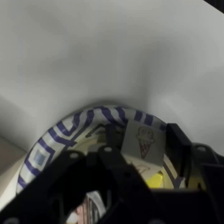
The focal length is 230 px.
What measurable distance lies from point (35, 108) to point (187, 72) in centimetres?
14.1

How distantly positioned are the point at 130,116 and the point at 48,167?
0.084 m

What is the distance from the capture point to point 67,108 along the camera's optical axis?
205 mm

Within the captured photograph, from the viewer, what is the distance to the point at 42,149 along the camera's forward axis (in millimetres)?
165

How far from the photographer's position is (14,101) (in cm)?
20.1

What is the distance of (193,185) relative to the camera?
0.373 feet

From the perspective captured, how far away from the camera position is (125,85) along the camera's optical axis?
20.7 cm

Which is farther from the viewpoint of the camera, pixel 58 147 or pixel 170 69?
pixel 170 69

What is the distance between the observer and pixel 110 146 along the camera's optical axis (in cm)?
12.8

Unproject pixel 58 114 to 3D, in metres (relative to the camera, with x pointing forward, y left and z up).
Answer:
(0.205, 0.049, -0.002)

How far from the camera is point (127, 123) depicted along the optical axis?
17.0cm

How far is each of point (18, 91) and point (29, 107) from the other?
0.055ft

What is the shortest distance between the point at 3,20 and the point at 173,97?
0.544 feet

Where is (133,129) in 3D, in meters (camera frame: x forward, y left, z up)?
(0.166, -0.015, -0.013)

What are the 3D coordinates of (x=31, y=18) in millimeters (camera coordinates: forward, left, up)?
(196, 71, 81)

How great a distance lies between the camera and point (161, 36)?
8.13 inches

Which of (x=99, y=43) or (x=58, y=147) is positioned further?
(x=99, y=43)

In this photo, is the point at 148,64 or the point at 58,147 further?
the point at 148,64

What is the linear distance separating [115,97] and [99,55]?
4.1 centimetres

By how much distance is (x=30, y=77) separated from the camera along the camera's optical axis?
20.0 centimetres

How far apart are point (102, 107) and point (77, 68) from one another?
0.051 metres
